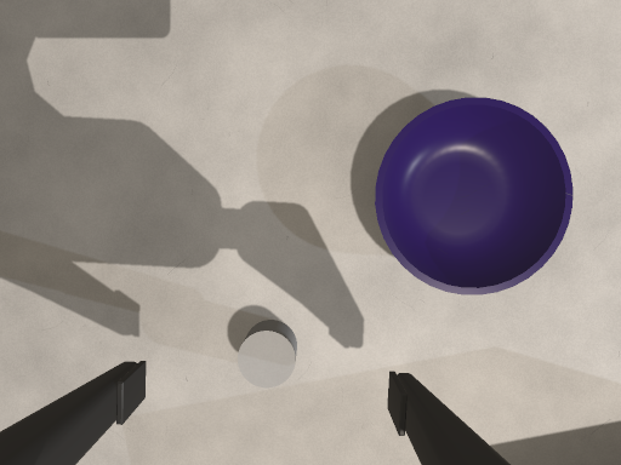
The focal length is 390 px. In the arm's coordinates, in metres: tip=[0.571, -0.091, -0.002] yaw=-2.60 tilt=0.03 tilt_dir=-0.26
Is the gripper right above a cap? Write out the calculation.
Cap: at (268, 354)
Where the gripper would land: (272, 367)
Offset right in the image ≈ -0.002 m
Offset up in the image ≈ 0.006 m
Image right, in the arm's axes = (cos(yaw), sin(yaw)) = (cos(-2.60), sin(-2.60)) = (-0.857, -0.516)
Image up, in the arm's axes = (-sin(yaw), cos(yaw)) = (0.516, -0.857)
Move = offset right · image right + offset up · image up = -0.002 · (-0.857, -0.516) + 0.006 · (0.516, -0.857) = (0.005, -0.004) m
Target = tip + move = (0.571, -0.091) + (0.005, -0.004) = (0.576, -0.095) m
Distance to move = √(0.005² + (-0.004)²) = 0.006 m
Lined up (within 0.02 m)? 0.006 < 0.02, so yes
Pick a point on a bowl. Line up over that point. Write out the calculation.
Bowl: at (473, 196)
Where the gripper would land: (272, 367)
Offset right in the image ≈ 0.085 m
Offset up in the image ≈ 0.077 m
Image right, in the arm's axes = (cos(yaw), sin(yaw)) = (cos(-2.60), sin(-2.60)) = (-0.857, -0.516)
Image up, in the arm's axes = (-sin(yaw), cos(yaw)) = (0.516, -0.857)
Move = offset right · image right + offset up · image up = 0.085 · (-0.857, -0.516) + 0.077 · (0.516, -0.857) = (-0.033, -0.110) m
Target = tip + move = (0.571, -0.091) + (-0.033, -0.110) = (0.538, -0.201) m
Distance to move = √((-0.033)² + (-0.110)²) = 0.115 m
Lined up to begin with (within 0.02 m)? 0.115 ≥ 0.02, so no
